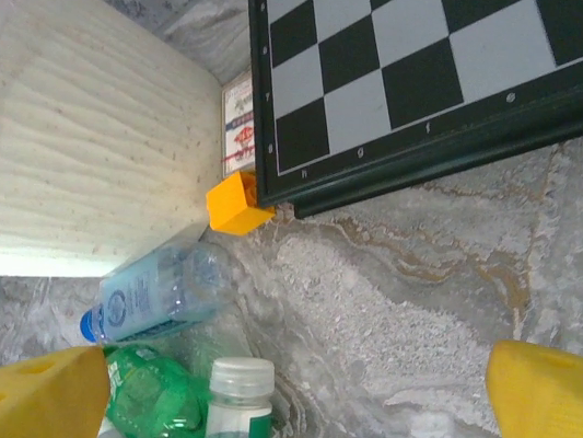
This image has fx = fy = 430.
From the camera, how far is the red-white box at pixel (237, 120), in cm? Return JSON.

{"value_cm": 34.3}

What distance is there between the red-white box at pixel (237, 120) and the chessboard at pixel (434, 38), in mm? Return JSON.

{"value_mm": 172}

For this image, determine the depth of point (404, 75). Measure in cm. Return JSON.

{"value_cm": 22.8}

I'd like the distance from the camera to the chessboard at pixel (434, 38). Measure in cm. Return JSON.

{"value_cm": 21.9}

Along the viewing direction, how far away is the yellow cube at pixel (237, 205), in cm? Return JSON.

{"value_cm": 30.6}

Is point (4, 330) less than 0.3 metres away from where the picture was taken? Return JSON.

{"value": false}

